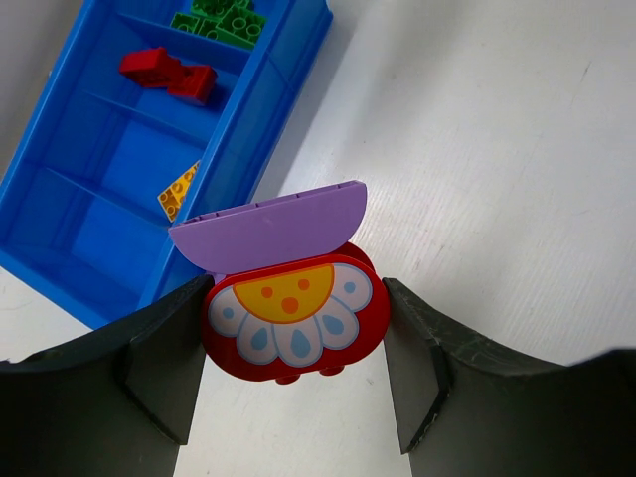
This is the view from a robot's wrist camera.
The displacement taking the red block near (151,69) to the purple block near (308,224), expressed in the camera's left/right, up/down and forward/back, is 15.0 centimetres right, 15.9 centimetres down and 24.5 centimetres back.
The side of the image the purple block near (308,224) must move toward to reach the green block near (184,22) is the left.
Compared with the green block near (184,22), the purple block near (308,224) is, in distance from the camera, closer.
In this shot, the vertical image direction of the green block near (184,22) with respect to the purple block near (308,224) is up.
